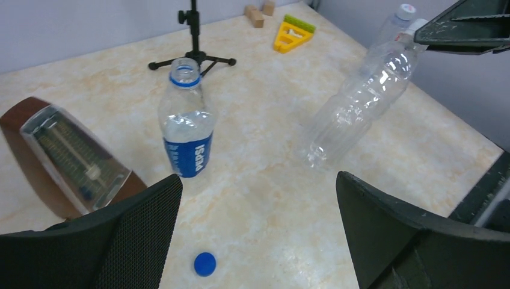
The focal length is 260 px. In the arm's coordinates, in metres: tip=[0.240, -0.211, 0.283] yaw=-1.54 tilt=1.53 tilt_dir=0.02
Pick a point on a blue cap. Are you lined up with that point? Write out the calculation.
Blue cap: at (204, 260)
Spot straight below the gripper: (231, 277)
Error right in the image ≈ -0.039 m
Error up in the image ≈ 0.017 m
Image right, in the arm's axes = (cos(yaw), sin(yaw)) = (cos(-1.54), sin(-1.54)) = (0.031, -1.000)
Image up, in the arm's axes = (-sin(yaw), cos(yaw)) = (1.000, 0.031)
Move = error right × image right + error up × image up = -0.039 × (0.031, -1.000) + 0.017 × (1.000, 0.031) = (0.016, 0.040) m
New position = tip + move = (0.240, -0.211) + (0.016, 0.040) = (0.256, -0.171) m
Length of the move = √(0.016² + 0.040²) = 0.043 m
Lined up (within 0.02 m)? 0.043 ≥ 0.02, so no
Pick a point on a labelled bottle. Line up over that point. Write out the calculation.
Labelled bottle: at (186, 112)
Spot straight below the gripper: (231, 277)
Error right in the image ≈ -0.067 m
Error up in the image ≈ 0.122 m
Image right, in the arm's axes = (cos(yaw), sin(yaw)) = (cos(-1.54), sin(-1.54)) = (0.031, -1.000)
Image up, in the arm's axes = (-sin(yaw), cos(yaw)) = (1.000, 0.031)
Move = error right × image right + error up × image up = -0.067 × (0.031, -1.000) + 0.122 × (1.000, 0.031) = (0.120, 0.071) m
New position = tip + move = (0.240, -0.211) + (0.120, 0.071) = (0.360, -0.140) m
Length of the move = √(0.120² + 0.071²) = 0.139 m
Lined up before moving (within 0.02 m)? 0.139 ≥ 0.02, so no
